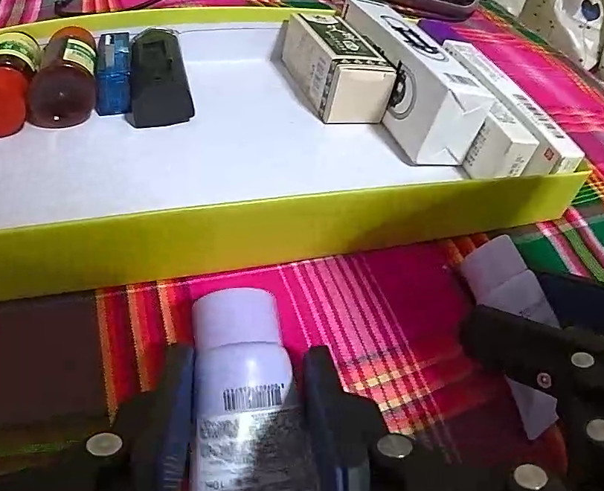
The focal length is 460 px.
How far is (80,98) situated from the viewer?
0.171 m

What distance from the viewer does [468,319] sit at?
0.145 meters

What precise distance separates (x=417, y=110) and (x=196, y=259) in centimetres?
11.9

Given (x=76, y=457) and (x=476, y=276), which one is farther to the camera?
(x=476, y=276)

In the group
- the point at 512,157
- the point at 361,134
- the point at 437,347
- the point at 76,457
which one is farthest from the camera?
the point at 361,134

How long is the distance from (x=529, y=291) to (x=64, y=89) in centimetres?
19.9

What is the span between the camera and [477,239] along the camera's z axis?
0.613ft

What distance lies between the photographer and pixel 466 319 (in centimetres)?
14.5

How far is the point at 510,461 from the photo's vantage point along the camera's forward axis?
125mm

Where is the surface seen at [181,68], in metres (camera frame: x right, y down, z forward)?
(-0.053, -0.081, 0.191)

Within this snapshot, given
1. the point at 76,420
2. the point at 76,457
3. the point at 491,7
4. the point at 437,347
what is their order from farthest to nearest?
1. the point at 491,7
2. the point at 437,347
3. the point at 76,420
4. the point at 76,457

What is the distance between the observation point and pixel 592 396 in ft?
0.308

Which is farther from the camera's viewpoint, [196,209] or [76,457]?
[196,209]

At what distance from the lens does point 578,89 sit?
1.163ft

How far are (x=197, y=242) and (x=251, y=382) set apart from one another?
4.8cm

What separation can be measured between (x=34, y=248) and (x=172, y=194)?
0.065 meters

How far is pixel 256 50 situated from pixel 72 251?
0.567 feet

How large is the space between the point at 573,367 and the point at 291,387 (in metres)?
0.075

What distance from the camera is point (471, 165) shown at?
0.207 metres

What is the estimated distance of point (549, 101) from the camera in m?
0.310

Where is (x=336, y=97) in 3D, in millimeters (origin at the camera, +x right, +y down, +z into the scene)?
(17, -67, 201)

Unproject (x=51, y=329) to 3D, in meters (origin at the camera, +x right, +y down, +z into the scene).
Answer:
(-0.077, 0.027, 0.125)

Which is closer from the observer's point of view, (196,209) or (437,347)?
(196,209)
